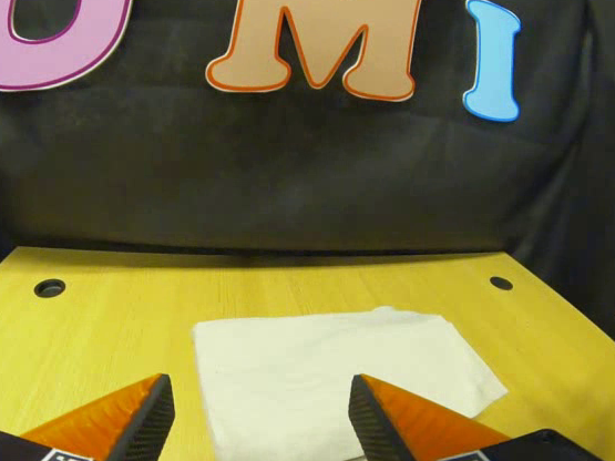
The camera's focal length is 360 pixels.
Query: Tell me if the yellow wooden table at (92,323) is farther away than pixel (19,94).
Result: Yes.
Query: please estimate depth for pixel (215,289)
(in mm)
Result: 497 mm.
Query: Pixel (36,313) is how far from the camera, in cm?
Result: 36.8 cm.
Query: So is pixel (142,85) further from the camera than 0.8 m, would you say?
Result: No.
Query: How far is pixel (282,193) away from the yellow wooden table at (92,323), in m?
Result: 0.322 m.
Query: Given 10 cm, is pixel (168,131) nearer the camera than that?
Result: No.
